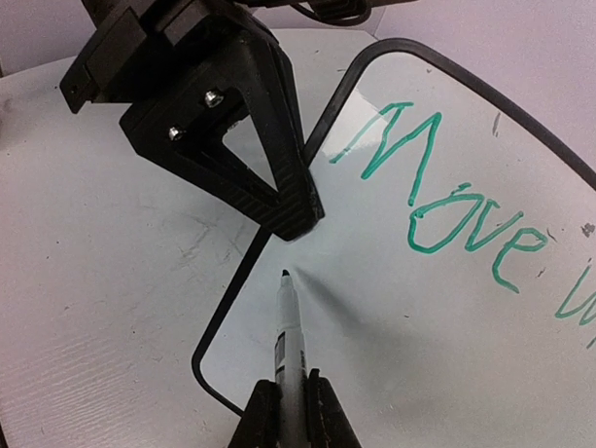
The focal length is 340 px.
> Is the spot at pixel (x=473, y=339) farther from the camera than the spot at pixel (x=293, y=355), or is it the other way around? Answer in a sentence.
The farther one is the spot at pixel (x=473, y=339).
> Please determine how far apart the spot at pixel (x=405, y=190) and the spot at pixel (x=374, y=39) are. I need it in cm. Tell me briefly.
66.3 cm
> How far back from the lens is the spot at pixel (x=374, y=39) (cm)? Answer in a sentence.
That's 64.2 cm.
> What's the camera depth reading for the spot at pixel (x=201, y=10) (cm)? Tell me briefly.
Maybe 8.3 cm.
> Find the real distance, not the image one, between the spot at pixel (x=473, y=284) and the spot at pixel (x=201, y=10). I need it in cm. Answer in a sentence.
It's about 13.5 cm.
> How far is the spot at pixel (x=293, y=355) located from the spot at pixel (x=566, y=79) (cm)? Tell me briefly.
Approximately 59.1 cm.
> How far does the spot at pixel (x=405, y=190) lie from the point of view of this shot (cm)? Answer in a sentence.
It's about 12.0 cm away.
> Next: the spot at pixel (x=473, y=284) or the spot at pixel (x=566, y=79), which is closer to the camera? Tell me briefly.
The spot at pixel (x=473, y=284).
